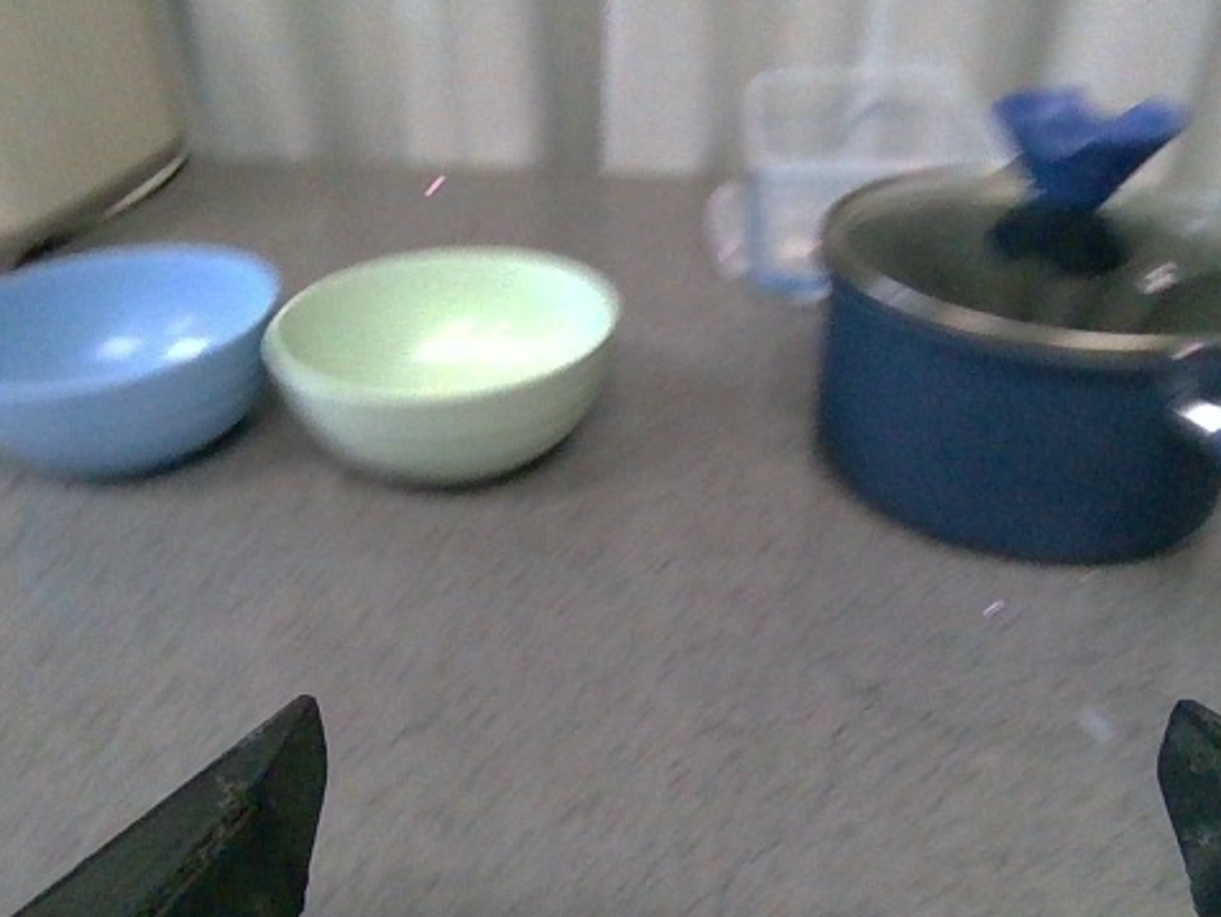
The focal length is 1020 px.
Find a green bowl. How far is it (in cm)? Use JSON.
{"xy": [435, 369], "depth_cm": 45.6}
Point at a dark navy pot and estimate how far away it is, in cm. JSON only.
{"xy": [1081, 435], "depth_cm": 32.0}
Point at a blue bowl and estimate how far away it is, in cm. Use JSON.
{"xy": [144, 376], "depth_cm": 36.3}
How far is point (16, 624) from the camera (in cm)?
33.5
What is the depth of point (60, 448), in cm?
37.1
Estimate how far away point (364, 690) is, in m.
0.308
